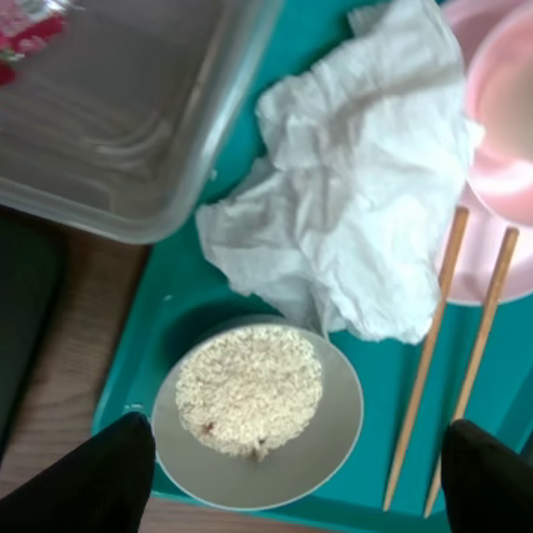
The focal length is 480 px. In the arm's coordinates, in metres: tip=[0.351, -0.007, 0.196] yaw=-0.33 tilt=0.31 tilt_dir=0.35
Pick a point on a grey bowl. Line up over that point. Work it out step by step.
Grey bowl: pixel (234, 483)
Where the gripper would land: (223, 253)
Offset right in the picture ≈ 0.002 m
Offset up in the picture ≈ -0.147 m
Picture right, in the arm's axes = (cos(yaw), sin(yaw)) = (cos(-0.33), sin(-0.33)) = (0.946, -0.324)
Picture up, in the arm's axes = (-sin(yaw), cos(yaw)) = (0.324, 0.946)
Move = offset right × picture right + offset up × picture up = 0.002 × (0.946, -0.324) + (-0.147) × (0.324, 0.946) = (-0.046, -0.140) m
Target = tip + move = (0.351, -0.007) + (-0.046, -0.140) = (0.305, -0.147) m
Length of the move = √((-0.046)² + (-0.140)²) = 0.147 m
Lined up before moving (within 0.02 m)? 0.147 ≥ 0.02, so no
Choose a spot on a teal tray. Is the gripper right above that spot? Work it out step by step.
Teal tray: pixel (185, 301)
Where the gripper would land: (223, 253)
Offset right in the picture ≈ -0.021 m
Offset up in the picture ≈ -0.037 m
Picture right, in the arm's axes = (cos(yaw), sin(yaw)) = (cos(-0.33), sin(-0.33)) = (0.946, -0.324)
Picture up, in the arm's axes = (-sin(yaw), cos(yaw)) = (0.324, 0.946)
Move = offset right × picture right + offset up × picture up = -0.021 × (0.946, -0.324) + (-0.037) × (0.324, 0.946) = (-0.032, -0.028) m
Target = tip + move = (0.351, -0.007) + (-0.032, -0.028) = (0.319, -0.035) m
Length of the move = √((-0.032)² + (-0.028)²) = 0.043 m
Lined up (within 0.02 m)? 0.043 ≥ 0.02, so no
